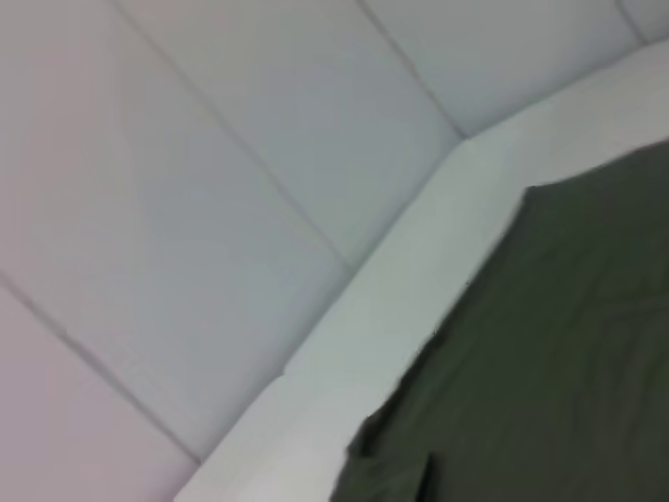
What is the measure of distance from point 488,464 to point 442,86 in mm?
881

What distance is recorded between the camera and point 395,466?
0.51 m

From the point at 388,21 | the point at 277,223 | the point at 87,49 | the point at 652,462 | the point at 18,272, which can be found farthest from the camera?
the point at 388,21

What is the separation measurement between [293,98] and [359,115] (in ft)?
0.44

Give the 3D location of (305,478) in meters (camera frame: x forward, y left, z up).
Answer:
(0.619, 0.034, -0.218)

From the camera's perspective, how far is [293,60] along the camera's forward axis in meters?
1.07

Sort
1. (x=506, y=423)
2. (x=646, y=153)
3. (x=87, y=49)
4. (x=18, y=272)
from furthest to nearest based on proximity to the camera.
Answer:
(x=87, y=49) > (x=18, y=272) > (x=646, y=153) > (x=506, y=423)

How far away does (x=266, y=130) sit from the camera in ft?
3.35

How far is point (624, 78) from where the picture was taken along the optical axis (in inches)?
34.41

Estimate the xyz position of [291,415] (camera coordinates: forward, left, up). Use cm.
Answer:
(76.8, 5.9, -19.6)

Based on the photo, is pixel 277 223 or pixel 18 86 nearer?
pixel 18 86

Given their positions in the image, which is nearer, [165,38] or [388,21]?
[165,38]

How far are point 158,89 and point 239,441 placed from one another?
0.51 m

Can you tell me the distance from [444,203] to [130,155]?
47.6 cm

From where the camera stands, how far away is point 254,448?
76.6cm

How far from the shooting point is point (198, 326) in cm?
89.6

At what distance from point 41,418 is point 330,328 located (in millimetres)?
385

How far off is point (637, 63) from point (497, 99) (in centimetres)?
28.3

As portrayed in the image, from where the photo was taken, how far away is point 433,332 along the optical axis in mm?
673

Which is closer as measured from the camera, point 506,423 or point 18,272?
point 506,423

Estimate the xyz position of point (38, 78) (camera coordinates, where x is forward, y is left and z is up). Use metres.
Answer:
(0.832, 0.393, 0.227)

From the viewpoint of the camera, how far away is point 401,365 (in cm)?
66.5

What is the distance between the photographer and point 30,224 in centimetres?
79.6
